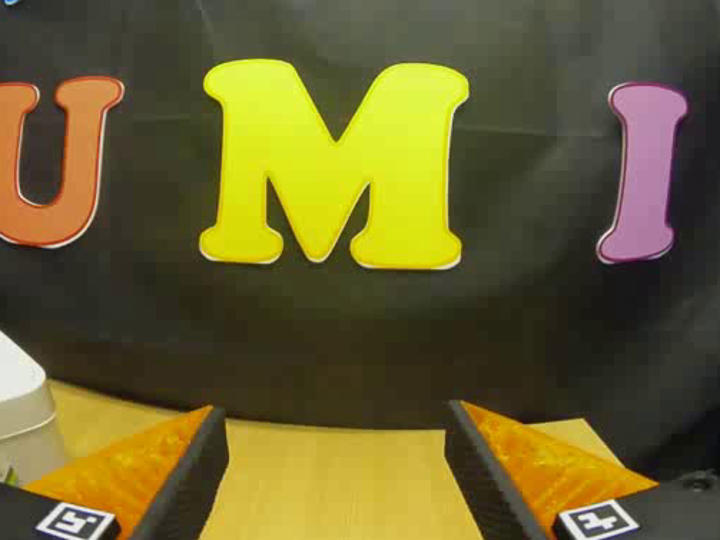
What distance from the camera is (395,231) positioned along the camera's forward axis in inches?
23.42

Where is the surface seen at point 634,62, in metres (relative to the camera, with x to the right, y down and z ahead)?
(0.419, -0.332, 0.532)

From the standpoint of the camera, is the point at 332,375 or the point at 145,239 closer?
the point at 145,239

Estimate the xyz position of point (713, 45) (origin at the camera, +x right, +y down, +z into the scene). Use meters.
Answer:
(0.601, -0.388, 0.504)

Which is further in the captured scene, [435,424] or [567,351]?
[435,424]

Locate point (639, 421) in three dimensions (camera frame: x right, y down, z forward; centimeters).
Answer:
(52.7, 34.9, 72.0)

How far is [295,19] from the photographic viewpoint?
1.749 feet

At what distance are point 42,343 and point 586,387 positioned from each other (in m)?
0.952

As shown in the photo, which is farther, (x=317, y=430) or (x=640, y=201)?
(x=317, y=430)

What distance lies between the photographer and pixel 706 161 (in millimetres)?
558

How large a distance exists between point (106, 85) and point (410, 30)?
462 millimetres

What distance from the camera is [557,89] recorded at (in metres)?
0.548

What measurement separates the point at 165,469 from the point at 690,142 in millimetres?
769

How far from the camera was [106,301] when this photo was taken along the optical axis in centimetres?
64.3

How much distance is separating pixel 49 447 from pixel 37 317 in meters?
0.452

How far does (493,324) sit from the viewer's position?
0.648m

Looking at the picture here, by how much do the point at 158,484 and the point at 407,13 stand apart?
0.638 metres

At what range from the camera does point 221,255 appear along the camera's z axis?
60.9cm

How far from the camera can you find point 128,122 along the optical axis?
57.6cm

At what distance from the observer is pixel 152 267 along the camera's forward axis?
0.621 metres

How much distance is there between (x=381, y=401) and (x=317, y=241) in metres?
0.324
